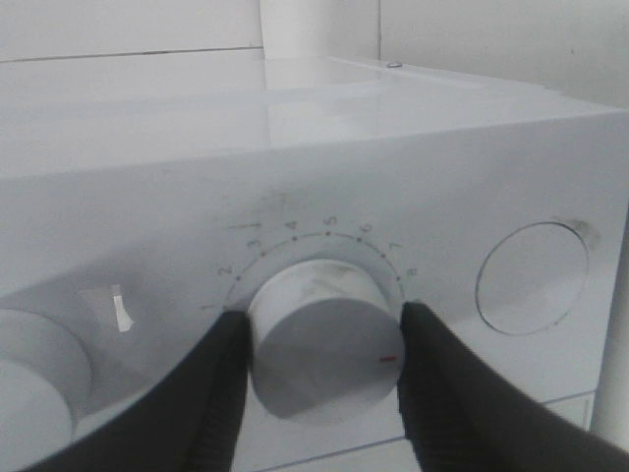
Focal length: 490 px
Need to know the nearer one: the spot at pixel (116,206) or the round button at (532,278).
Answer: spot at pixel (116,206)
please estimate depth for the spot at pixel (583,170)
Use inches. Digits only.
Answer: 5.0
how much further back is the spot at pixel (519,115) compared to the spot at pixel (107,165)
Use inches. Digits only.
Answer: 0.9
Measure the round button at (532,278) to the spot at pixel (107,165), straight line. Use inches. Digits only.
Answer: 4.4
Please give distance of the spot at pixel (583,170) from the spot at pixel (551,324). Use inches. Digits only.
Answer: 1.8
Can you tell how far the spot at pixel (464,163) is from the camera? Use inches. Digits only.
Answer: 4.7
I'm wondering how far the spot at pixel (293,150) is from the spot at pixel (116,206). Use inches. Digits only.
Answer: 1.6
